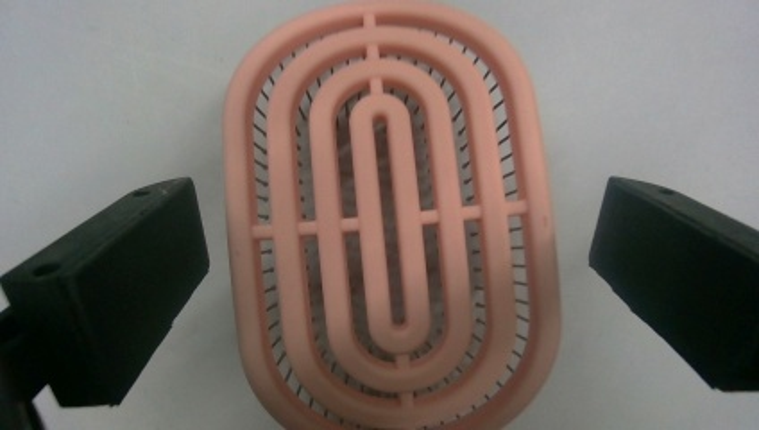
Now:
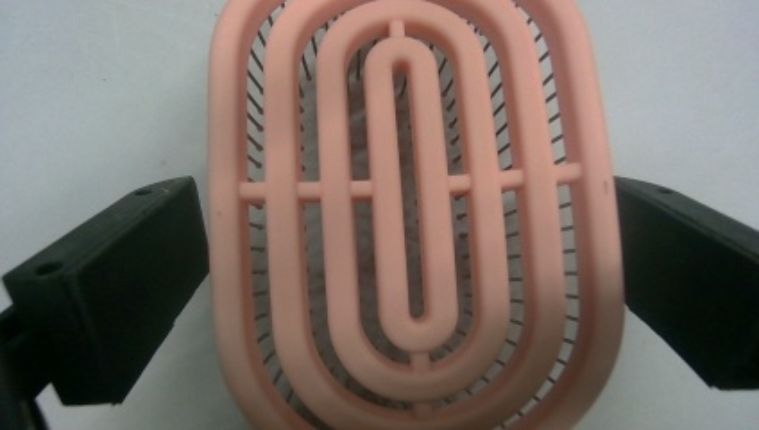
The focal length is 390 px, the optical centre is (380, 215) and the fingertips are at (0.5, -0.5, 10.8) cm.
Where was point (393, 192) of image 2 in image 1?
[376, 226]
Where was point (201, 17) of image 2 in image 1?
[207, 61]
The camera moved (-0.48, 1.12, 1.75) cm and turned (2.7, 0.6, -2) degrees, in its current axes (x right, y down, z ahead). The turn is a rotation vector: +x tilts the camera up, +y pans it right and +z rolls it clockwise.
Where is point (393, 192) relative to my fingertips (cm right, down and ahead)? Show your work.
In image 1: (376, 226)
Lens distortion: small
With the camera's turn undone = (376, 226) rotated by (-2.7, -0.6, 2) degrees = (371, 244)
Shift in y = 244 - 192 = 52 px
Pixels from centre = 244 - 215 = 29 px
Depth = (focal length * move down - pixels from centre * move ahead) / shift = (390 * 1.12 - 29 * 1.75) / 52 = (436.8 - 50.75) / 52 = 386.05 / 52 = 7.4 cm
Right of the camera = (x - centre x) * depth / focal length = (393 - 380) * 7.4 / 390 = 0.2 cm
Down from the camera = (y - centre y) * depth / focal length = (192 - 215) * 7.4 / 390 = -0.4 cm
Offset = (right, down, depth) - fingertips = (0.2, -0.4, 7.4) - (0.5, -0.5, 10.8) = (-0.3, 0.1, -3.4) cm
Would closing now pinch that exact spot? maybe
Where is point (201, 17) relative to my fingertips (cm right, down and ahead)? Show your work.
In image 1: (207, 61)
Lens distortion: small
With the camera's turn undone = (207, 61) rotated by (-2.7, -0.6, 2) degrees = (210, 75)
Shift in y = 75 - 17 = 58 px
Pixels from centre = 75 - 215 = -140 px
Depth = (focal length * move down - pixels from centre * move ahead) / shift = (390 * 1.12 - (-140) * 1.75) / 58 = (436.8 - (-245)) / 58 = 681.8 / 58 = 11.8 cm
Right of the camera = (x - centre x) * depth / focal length = (201 - 380) * 11.8 / 390 = -5.4 cm
Down from the camera = (y - centre y) * depth / focal length = (17 - 215) * 11.8 / 390 = -6.0 cm
Offset = (right, down, depth) - fingertips = (-5.4, -6.0, 11.8) - (0.5, -0.5, 10.8) = (-5.9, -5.5, 1.0) cm
Would closing now pinch that exact spot? no
